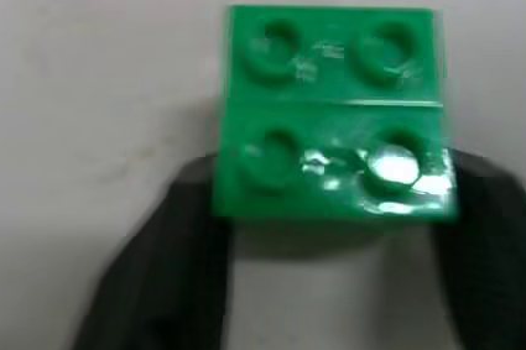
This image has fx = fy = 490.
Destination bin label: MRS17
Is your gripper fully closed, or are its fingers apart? Fingers apart, partly open
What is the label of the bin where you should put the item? The destination bin label is MRS17.
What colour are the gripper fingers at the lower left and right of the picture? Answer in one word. Black
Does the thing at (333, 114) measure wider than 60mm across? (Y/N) N
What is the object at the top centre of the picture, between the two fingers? Toy building bricks with round studs
